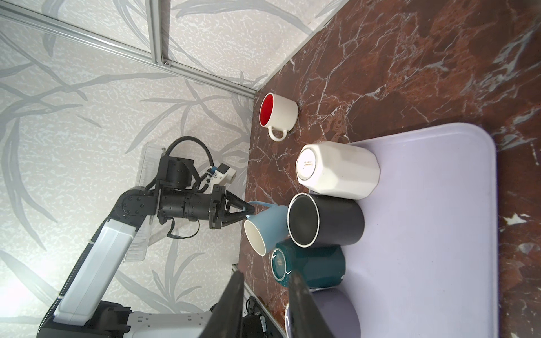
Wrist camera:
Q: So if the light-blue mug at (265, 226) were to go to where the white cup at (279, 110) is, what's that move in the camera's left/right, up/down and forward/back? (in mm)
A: 35 to the right; 255 up; 75 forward
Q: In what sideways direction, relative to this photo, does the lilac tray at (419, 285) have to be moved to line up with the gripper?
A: left
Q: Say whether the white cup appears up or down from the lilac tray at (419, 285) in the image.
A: up
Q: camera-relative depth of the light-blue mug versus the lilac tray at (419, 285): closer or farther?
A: farther
